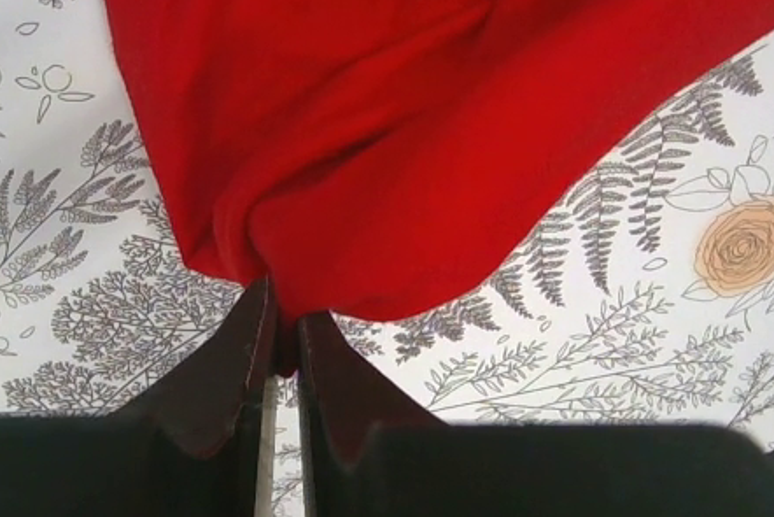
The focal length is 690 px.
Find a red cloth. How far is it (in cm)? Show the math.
Pixel: (398, 6)
Edge pixels: (116, 53), (732, 53)
Apparent size = 732 - 116 = 616 px
True size ~ 18.5 cm
Depth = focal length * true size / apparent size = 690 * 18.5 / 616 = 20.7 cm
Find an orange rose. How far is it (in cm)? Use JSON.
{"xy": [745, 247], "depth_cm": 25.7}
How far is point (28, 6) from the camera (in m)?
0.19
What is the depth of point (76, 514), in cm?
3.5
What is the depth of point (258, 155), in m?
0.20
